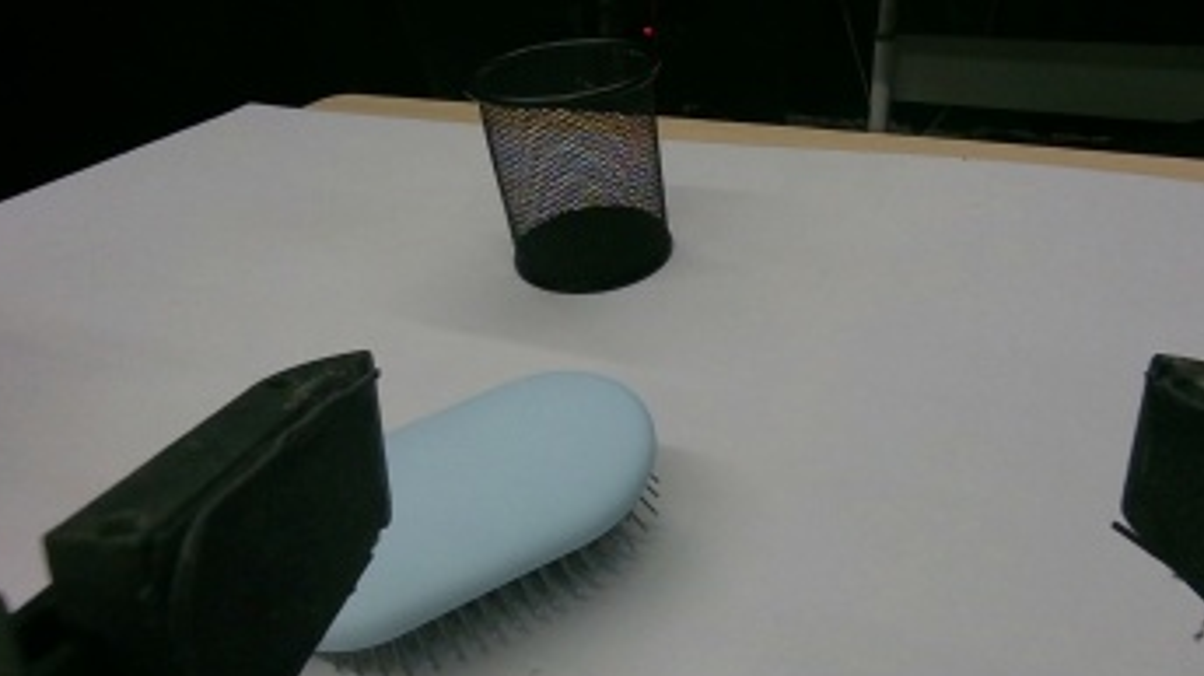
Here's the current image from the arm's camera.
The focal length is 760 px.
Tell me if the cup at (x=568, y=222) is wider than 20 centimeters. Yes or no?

no

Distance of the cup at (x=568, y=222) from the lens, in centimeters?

34.9 centimeters

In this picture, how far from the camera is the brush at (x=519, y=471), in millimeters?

210 millimeters

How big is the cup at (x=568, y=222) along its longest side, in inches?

4.9 inches

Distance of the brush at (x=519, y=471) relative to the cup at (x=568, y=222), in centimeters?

16.4 centimeters

